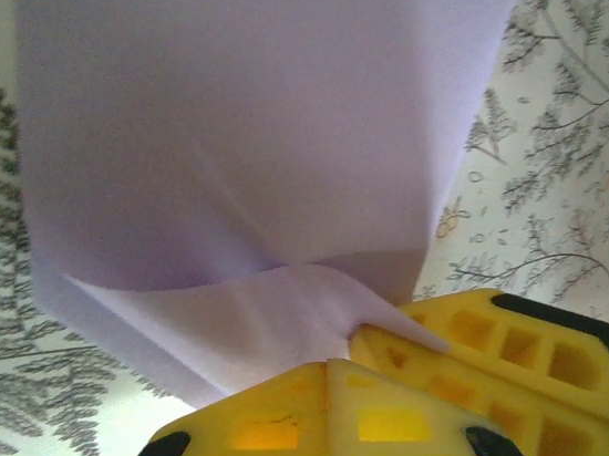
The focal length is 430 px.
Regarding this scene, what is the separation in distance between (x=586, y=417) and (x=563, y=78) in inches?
4.01

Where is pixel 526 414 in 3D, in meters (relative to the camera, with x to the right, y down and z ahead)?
(0.048, 0.040, 0.091)

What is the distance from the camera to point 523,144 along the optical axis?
0.135 meters

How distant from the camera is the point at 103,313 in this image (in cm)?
8.5

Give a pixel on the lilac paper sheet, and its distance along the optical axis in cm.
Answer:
(249, 124), 8.6 cm

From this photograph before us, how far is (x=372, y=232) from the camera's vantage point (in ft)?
0.377

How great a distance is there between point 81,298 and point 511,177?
12.7cm

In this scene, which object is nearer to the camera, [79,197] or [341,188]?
[79,197]

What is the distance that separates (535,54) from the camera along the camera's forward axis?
0.123 m

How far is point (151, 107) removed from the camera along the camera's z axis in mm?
76

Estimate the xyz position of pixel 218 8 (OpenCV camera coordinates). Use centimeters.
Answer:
(-1.5, -3.9, 7.5)

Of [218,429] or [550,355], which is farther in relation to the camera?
[550,355]

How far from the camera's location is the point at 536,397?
3.66 inches

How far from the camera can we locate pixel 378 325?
11.4cm

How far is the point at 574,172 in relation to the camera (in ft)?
0.519

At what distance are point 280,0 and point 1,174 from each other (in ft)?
0.184

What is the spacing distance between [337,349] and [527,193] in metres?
0.086
